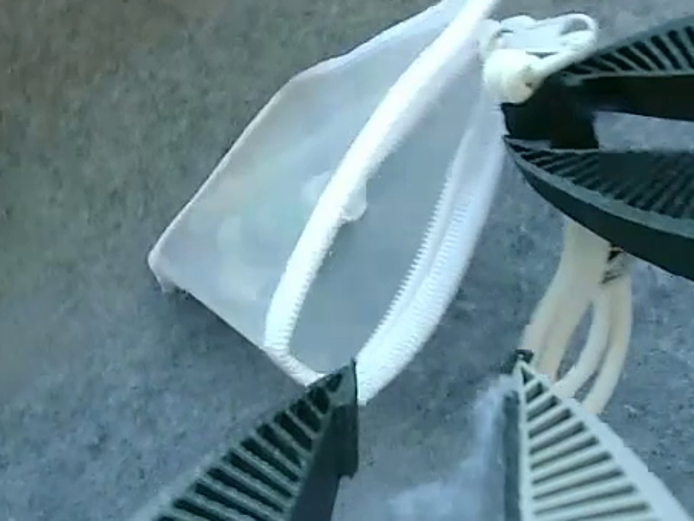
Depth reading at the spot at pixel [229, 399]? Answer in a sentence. The spot at pixel [229, 399] sits 325 mm from the camera.
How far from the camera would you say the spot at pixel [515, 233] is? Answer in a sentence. From the look of it, the spot at pixel [515, 233] is 312 mm from the camera.
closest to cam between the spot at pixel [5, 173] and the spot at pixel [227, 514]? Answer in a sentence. Of the spot at pixel [5, 173] and the spot at pixel [227, 514], nearest the camera position is the spot at pixel [227, 514].
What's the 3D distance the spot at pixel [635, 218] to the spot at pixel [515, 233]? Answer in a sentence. The distance separating the spot at pixel [635, 218] and the spot at pixel [515, 233] is roughly 174 mm.
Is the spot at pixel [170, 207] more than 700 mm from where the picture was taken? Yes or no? No.
